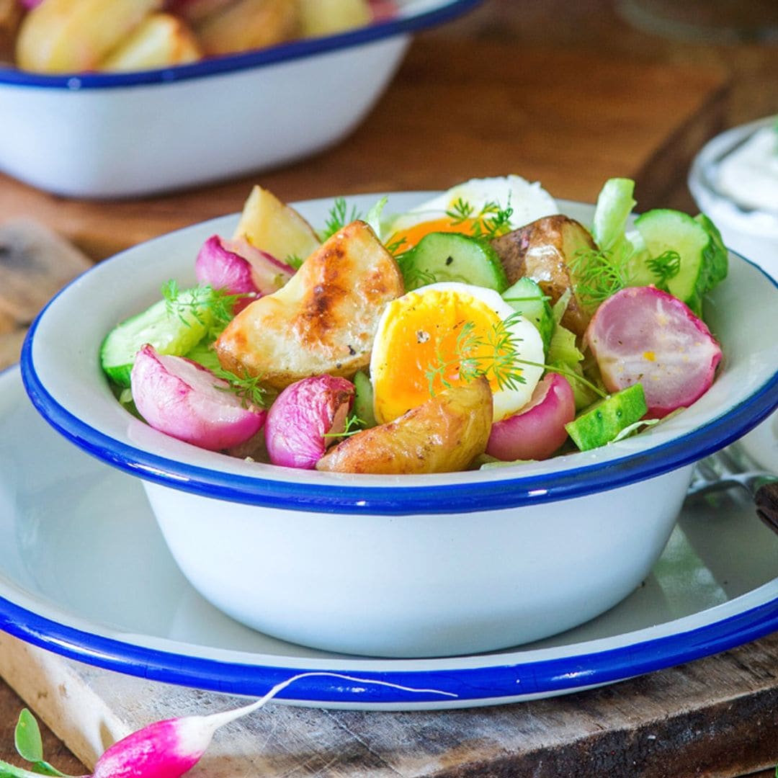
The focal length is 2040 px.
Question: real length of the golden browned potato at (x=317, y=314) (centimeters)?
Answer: around 5.0 centimeters

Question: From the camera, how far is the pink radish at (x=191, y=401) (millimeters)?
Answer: Looks like 505 millimeters.

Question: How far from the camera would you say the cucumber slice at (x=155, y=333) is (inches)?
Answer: It's roughly 21.5 inches from the lens.

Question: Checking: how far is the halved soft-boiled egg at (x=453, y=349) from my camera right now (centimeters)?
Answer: The depth is 51.3 centimeters.

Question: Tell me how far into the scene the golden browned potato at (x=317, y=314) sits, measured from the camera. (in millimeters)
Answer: I'd say 526 millimeters.

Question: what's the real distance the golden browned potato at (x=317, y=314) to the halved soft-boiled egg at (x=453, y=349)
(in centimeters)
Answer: Approximately 3.8 centimeters.

